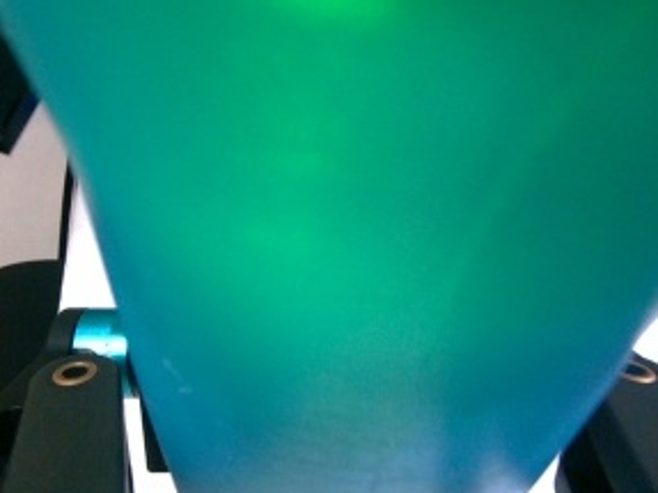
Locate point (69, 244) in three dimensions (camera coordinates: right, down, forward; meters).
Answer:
(-0.128, -0.001, 0.233)

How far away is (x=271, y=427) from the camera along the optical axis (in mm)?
61

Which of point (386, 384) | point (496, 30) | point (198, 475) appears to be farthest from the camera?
point (198, 475)

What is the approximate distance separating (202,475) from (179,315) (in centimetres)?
3.7

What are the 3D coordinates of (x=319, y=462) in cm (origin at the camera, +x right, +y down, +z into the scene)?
(-0.1, 2.9, 6.6)

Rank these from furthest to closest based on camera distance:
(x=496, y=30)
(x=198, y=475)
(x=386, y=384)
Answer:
(x=198, y=475)
(x=386, y=384)
(x=496, y=30)

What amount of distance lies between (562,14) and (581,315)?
0.096ft

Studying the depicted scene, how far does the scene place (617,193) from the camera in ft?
0.141

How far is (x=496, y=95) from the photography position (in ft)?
0.122

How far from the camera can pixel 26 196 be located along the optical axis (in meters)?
1.024

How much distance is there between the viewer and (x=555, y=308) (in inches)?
1.98

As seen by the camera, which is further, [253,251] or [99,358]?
[99,358]

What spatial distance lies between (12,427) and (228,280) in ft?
0.169

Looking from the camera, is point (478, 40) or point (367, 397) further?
point (367, 397)

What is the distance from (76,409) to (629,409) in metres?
0.075

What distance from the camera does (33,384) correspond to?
67mm

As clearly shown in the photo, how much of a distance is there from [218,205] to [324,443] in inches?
1.43

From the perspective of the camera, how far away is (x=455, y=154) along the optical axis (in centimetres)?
3.9

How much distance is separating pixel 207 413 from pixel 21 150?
4.270 ft

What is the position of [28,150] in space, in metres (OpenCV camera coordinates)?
(-0.721, -0.232, 1.118)

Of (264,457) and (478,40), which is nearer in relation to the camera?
(478,40)

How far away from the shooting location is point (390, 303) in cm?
4.8

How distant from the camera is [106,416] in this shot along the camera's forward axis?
0.206 feet
